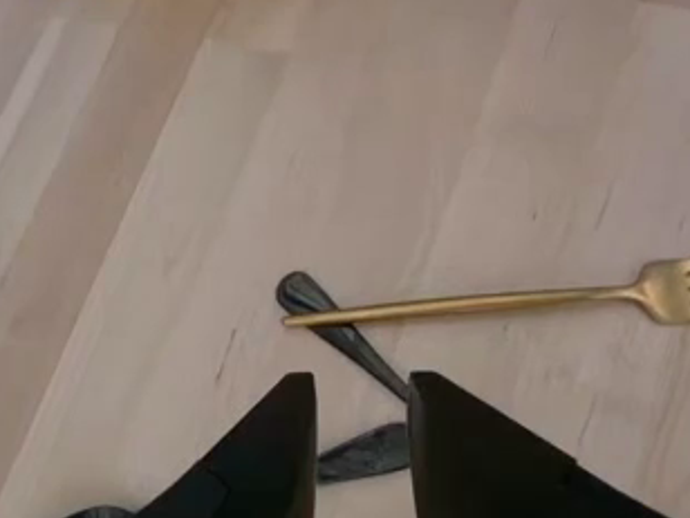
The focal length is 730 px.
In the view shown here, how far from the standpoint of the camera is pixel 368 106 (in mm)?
327

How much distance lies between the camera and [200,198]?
0.329 metres

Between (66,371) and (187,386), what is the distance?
5.9 cm

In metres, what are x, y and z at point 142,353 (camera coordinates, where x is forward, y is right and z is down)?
(0.310, -0.089, 0.041)

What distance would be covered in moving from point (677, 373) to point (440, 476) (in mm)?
212

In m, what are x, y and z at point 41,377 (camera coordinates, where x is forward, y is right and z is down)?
(0.316, -0.137, 0.054)

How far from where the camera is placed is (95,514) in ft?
0.922

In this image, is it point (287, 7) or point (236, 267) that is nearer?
point (236, 267)

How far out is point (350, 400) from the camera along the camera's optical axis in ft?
0.943

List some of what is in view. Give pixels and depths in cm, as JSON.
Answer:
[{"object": "gold fork", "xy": [552, 294], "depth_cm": 28.3}]

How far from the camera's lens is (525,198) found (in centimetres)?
30.0

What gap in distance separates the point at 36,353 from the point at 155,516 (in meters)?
0.288

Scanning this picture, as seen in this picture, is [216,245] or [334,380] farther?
[216,245]

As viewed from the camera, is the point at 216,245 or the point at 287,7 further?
the point at 287,7

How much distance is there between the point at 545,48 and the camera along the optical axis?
0.319m

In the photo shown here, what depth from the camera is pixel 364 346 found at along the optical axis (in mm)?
293

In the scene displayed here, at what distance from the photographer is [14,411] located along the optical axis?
1.028 ft

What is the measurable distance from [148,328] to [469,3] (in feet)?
0.669
